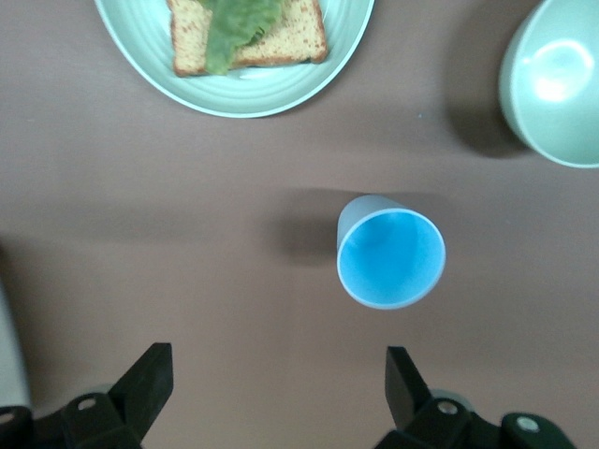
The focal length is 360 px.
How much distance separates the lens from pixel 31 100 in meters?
0.294

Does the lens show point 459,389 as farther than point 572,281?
Yes

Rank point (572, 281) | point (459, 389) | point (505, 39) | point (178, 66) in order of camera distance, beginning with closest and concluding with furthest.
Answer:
1. point (178, 66)
2. point (505, 39)
3. point (572, 281)
4. point (459, 389)

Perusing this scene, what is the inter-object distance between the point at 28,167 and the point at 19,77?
7.3cm

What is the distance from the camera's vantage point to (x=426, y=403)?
10.9 cm

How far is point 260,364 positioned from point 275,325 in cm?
5.1

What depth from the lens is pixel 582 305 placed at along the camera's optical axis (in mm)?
366

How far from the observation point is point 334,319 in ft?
1.205

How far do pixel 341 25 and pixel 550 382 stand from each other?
1.394ft

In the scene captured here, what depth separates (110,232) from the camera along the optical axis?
33.3 centimetres

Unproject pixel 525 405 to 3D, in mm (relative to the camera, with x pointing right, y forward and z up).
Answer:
(253, 408, -201)

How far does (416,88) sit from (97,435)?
303 mm

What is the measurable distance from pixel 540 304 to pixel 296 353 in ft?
0.834

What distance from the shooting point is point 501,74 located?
0.271m

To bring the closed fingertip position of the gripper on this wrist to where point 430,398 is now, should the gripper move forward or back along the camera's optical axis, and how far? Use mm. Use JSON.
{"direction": "back", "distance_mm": 52}

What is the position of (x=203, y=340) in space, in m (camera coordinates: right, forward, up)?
(-0.102, 0.373, -0.116)

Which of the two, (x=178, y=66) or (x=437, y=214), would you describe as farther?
(x=437, y=214)

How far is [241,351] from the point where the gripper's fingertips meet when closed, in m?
0.230

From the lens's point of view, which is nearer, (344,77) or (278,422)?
(344,77)

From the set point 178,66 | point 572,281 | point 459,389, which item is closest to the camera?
point 178,66

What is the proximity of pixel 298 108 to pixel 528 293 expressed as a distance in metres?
0.289

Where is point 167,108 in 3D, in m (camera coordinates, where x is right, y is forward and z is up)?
(-0.112, 0.298, 0.099)

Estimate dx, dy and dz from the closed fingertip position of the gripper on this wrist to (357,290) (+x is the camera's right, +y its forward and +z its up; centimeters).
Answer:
(5.2, 11.1, 1.5)

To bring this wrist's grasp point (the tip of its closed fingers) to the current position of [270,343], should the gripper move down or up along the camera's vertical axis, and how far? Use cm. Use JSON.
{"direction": "down", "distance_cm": 5.7}

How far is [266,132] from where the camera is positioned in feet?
1.004

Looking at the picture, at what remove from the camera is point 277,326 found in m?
0.369

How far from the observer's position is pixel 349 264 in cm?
30.7
